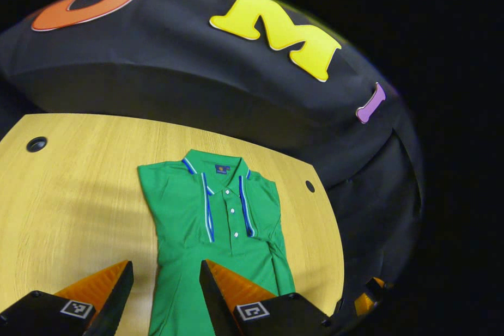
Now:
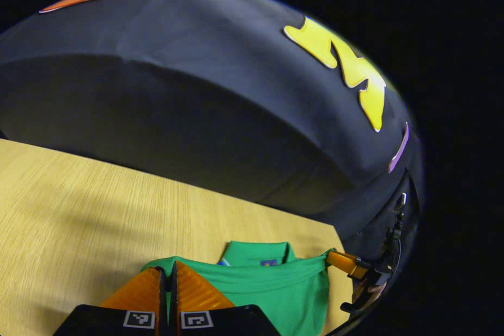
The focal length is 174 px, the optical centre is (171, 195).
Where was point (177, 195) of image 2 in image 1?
[160, 131]
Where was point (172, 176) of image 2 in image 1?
[158, 121]
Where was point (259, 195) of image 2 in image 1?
[221, 130]
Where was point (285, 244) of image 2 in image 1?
[239, 161]
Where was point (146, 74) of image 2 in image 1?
[130, 69]
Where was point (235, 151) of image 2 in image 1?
[191, 101]
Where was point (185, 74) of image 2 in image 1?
[150, 66]
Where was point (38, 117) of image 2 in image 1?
[71, 97]
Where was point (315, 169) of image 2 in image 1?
[260, 110]
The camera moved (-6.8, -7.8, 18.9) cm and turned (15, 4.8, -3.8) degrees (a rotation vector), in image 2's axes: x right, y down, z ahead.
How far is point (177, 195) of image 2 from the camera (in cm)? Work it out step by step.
Same point in image 1: (160, 131)
Lens distortion: too large to triangulate
Estimated depth ≈ 28.4 cm
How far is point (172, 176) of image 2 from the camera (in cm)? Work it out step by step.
Same point in image 1: (158, 121)
Lens distortion: too large to triangulate
Estimated depth ≈ 29.8 cm
